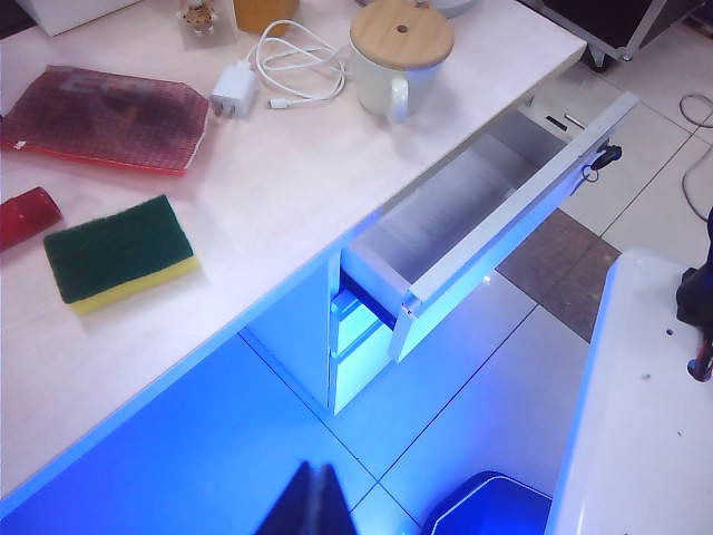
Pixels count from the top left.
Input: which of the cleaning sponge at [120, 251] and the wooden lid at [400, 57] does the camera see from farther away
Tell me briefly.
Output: The wooden lid sits farther back.
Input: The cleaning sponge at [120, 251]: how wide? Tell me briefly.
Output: That'd be about 69 mm.
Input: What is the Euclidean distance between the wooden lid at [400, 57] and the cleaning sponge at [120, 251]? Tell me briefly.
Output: It comes to 307 mm.
